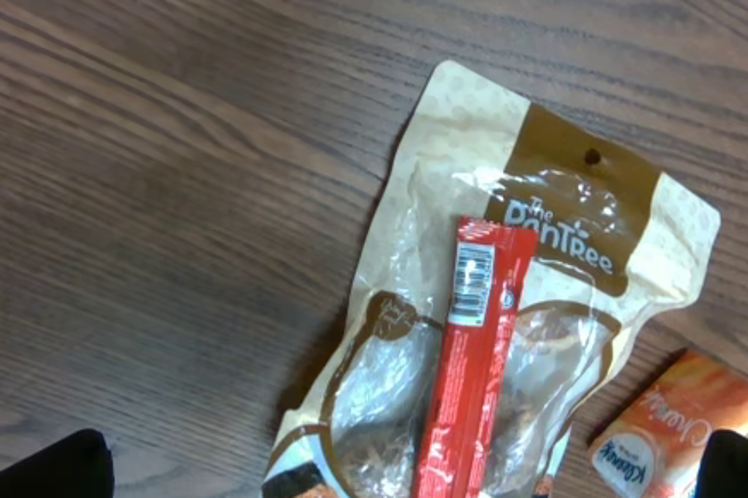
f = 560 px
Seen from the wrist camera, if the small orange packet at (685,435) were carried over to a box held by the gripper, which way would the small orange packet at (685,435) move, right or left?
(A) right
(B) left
(B)
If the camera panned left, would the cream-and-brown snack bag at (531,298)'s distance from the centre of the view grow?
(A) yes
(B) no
(A)
